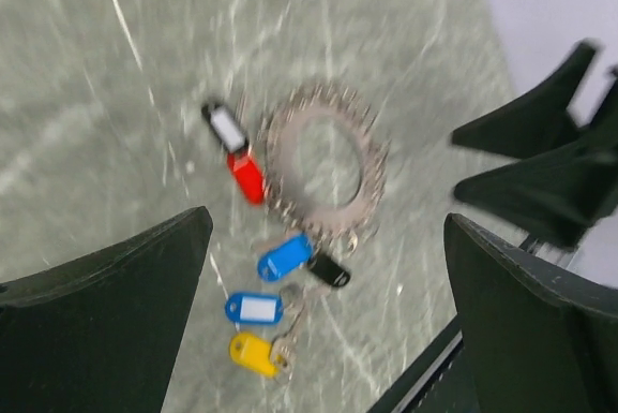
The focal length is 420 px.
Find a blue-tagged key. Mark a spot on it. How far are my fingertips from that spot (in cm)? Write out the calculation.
Where the fingertips would meet: pixel (324, 219), depth ≈ 14.9 cm
Blue-tagged key: pixel (246, 308), depth ≈ 31.1 cm
Ahead = object depth − fingertip depth = 31.1 − 14.9 = 16.2 cm
Right of the fingertips ≈ -6.4 cm
Down from the fingertips ≈ 8.6 cm
Total distance = √(ahead² + right² + down²) = √(16.2² + (-6.4)² + 8.6²) = 19.4 cm
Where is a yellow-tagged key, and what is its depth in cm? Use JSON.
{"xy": [249, 349], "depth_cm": 30.5}
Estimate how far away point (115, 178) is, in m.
0.270
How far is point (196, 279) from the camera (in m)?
0.140
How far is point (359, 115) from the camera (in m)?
0.438
